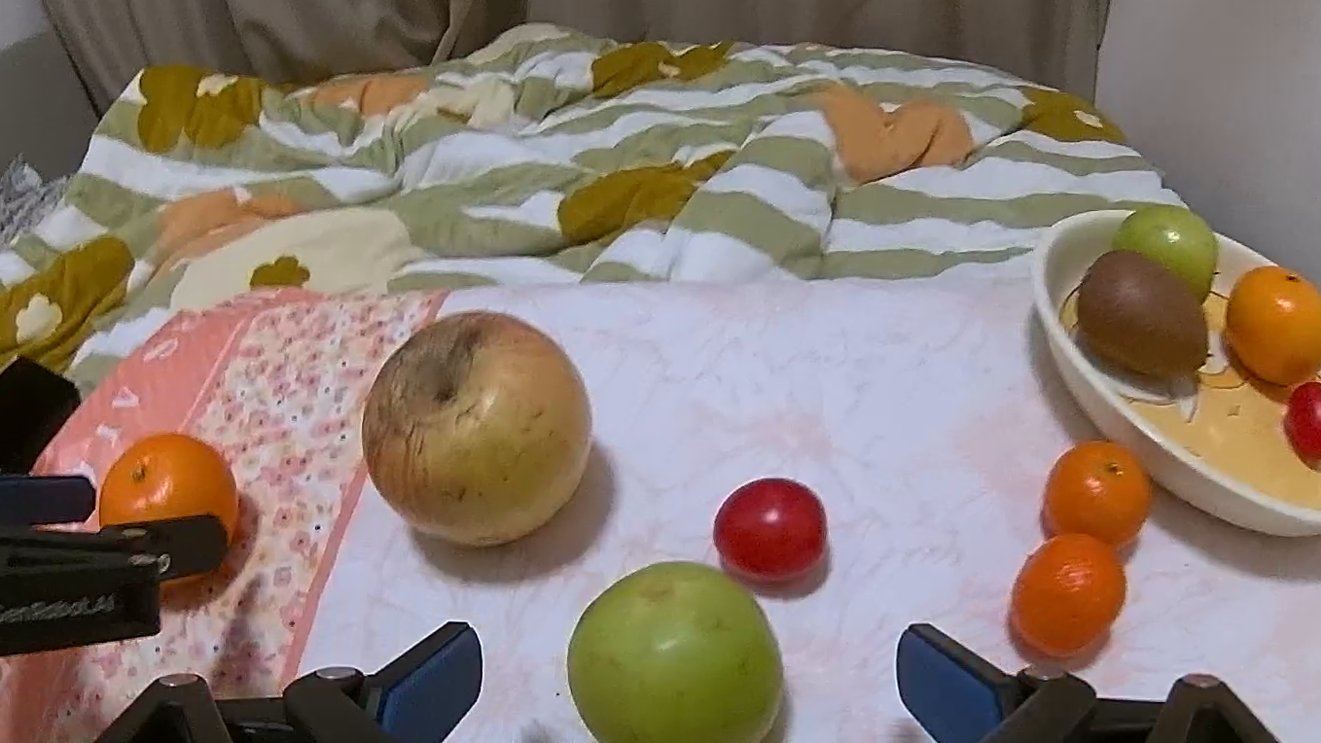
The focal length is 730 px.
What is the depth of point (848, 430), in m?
0.256
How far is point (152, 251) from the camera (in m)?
0.710
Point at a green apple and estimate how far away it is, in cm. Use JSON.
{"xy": [671, 658], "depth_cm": 15.7}
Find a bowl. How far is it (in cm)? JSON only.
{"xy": [1092, 390], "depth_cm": 22.2}
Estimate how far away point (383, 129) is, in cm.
81.9
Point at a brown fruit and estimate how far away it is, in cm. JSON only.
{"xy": [1141, 316], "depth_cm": 24.4}
